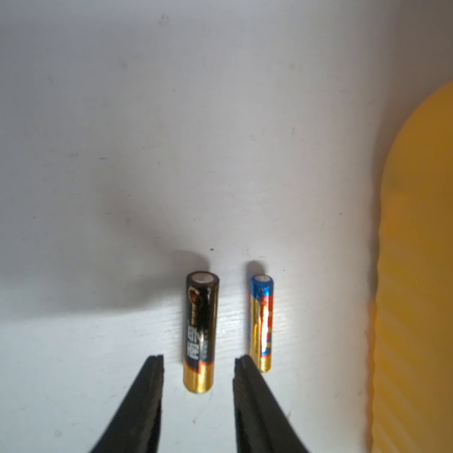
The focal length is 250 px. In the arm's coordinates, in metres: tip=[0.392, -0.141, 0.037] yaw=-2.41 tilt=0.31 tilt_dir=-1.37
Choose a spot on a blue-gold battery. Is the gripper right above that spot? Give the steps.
Blue-gold battery: at (263, 285)
Going straight down, the gripper lands at: (197, 345)
Error right in the picture ≈ 0.029 m
Error up in the picture ≈ 0.021 m
Picture right, in the arm's axes = (cos(yaw), sin(yaw)) = (cos(-2.41), sin(-2.41)) = (-0.744, -0.668)
Picture up, in the arm's axes = (-sin(yaw), cos(yaw)) = (0.668, -0.744)
Move = error right × picture right + error up × picture up = 0.029 × (-0.744, -0.668) + 0.021 × (0.668, -0.744) = (-0.008, -0.035) m
Target = tip + move = (0.392, -0.141) + (-0.008, -0.035) = (0.384, -0.176) m
Distance to move = √((-0.008)² + (-0.035)²) = 0.036 m
Lined up (within 0.02 m)? 0.036 ≥ 0.02, so no
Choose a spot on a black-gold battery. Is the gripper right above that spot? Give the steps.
Black-gold battery: at (202, 282)
Going straight down, the gripper lands at: (197, 345)
Error right in the picture ≈ 0.003 m
Error up in the picture ≈ 0.026 m
Picture right, in the arm's axes = (cos(yaw), sin(yaw)) = (cos(-2.41), sin(-2.41)) = (-0.744, -0.668)
Picture up, in the arm's axes = (-sin(yaw), cos(yaw)) = (0.668, -0.744)
Move = error right × picture right + error up × picture up = 0.003 × (-0.744, -0.668) + 0.026 × (0.668, -0.744) = (0.015, -0.021) m
Target = tip + move = (0.392, -0.141) + (0.015, -0.021) = (0.407, -0.162) m
Distance to move = √(0.015² + (-0.021)²) = 0.026 m
Lined up (within 0.02 m)? 0.026 ≥ 0.02, so no
